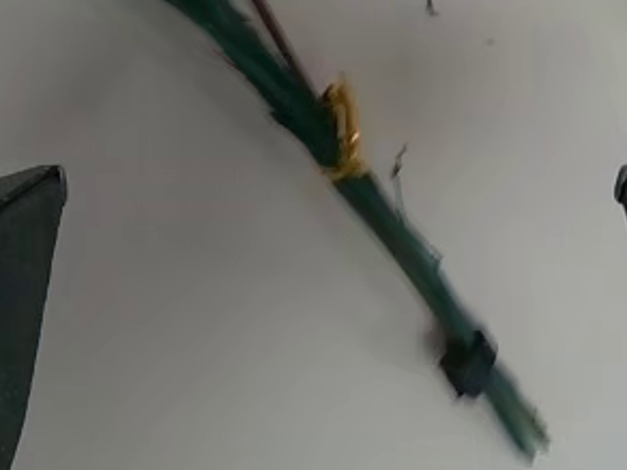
How far is the thin stem at (398, 245) from where the picture was taken? 15.9 centimeters
From where this photo was taken, how far away is the spot at pixel (376, 26)? 15.8 centimeters
Please determine how far apart the thin stem at (398, 245) and the spot at pixel (484, 445) are. 4.3 centimeters
What's the camera depth reading for the spot at pixel (484, 445)? 17.0 centimeters
Guess how far the spot at pixel (333, 374) is from the lens. 15.9 centimeters
